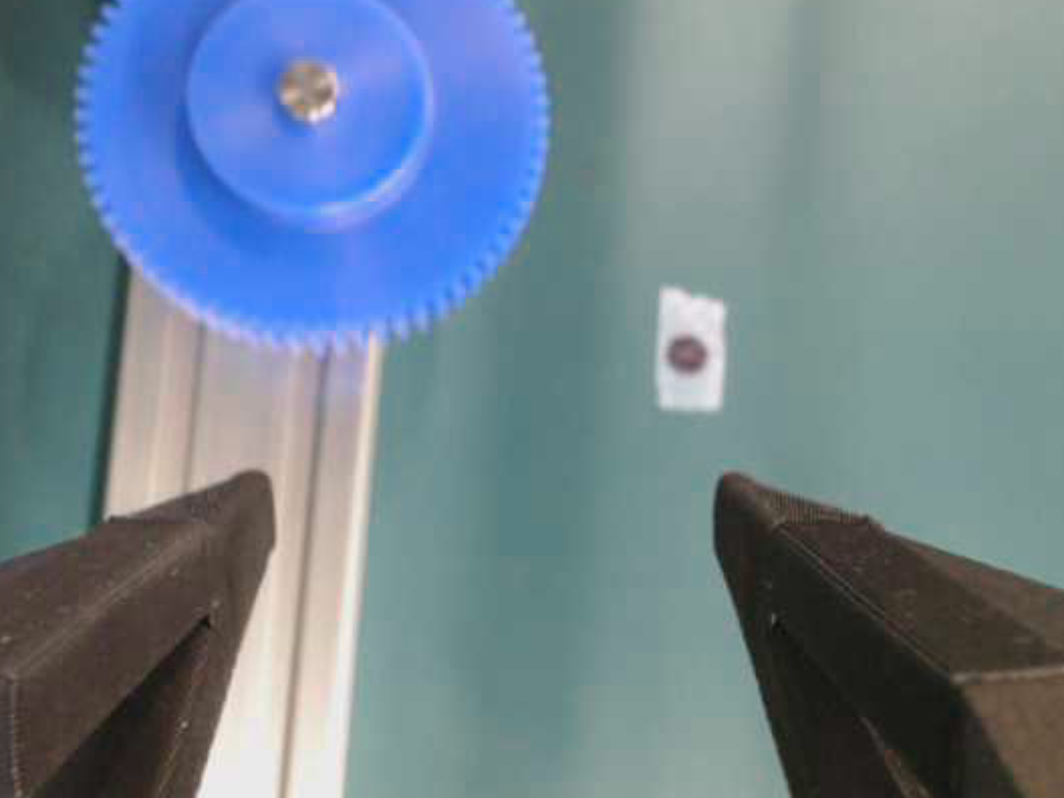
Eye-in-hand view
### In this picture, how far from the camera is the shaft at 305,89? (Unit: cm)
~25 cm

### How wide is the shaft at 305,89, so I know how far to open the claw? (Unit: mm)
~12 mm

